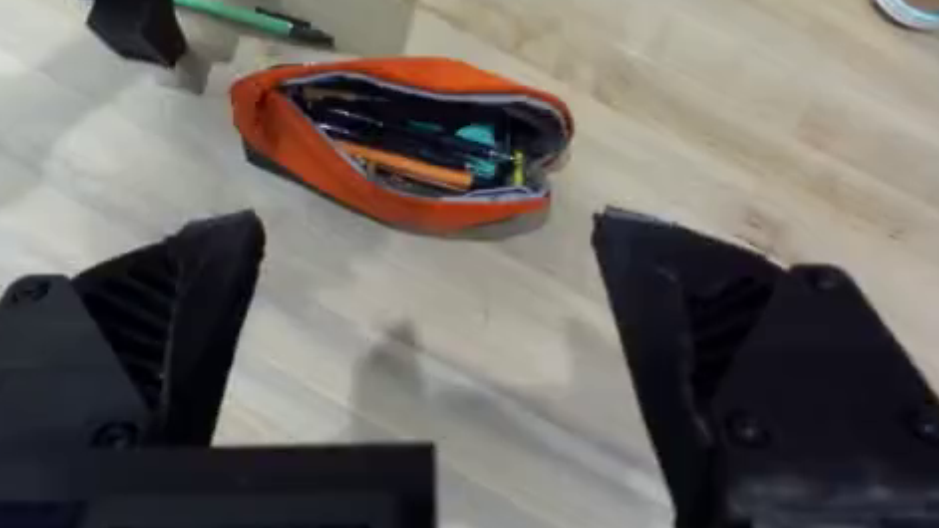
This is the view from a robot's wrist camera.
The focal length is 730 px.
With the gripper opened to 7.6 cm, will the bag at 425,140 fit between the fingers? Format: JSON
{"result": false}
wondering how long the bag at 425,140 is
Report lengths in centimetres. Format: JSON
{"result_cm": 21.9}
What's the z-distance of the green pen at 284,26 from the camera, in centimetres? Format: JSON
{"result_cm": 54.6}
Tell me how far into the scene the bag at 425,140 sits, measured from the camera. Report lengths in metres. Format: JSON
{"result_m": 0.505}
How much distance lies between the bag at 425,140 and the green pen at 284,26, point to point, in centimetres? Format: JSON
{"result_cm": 14.3}
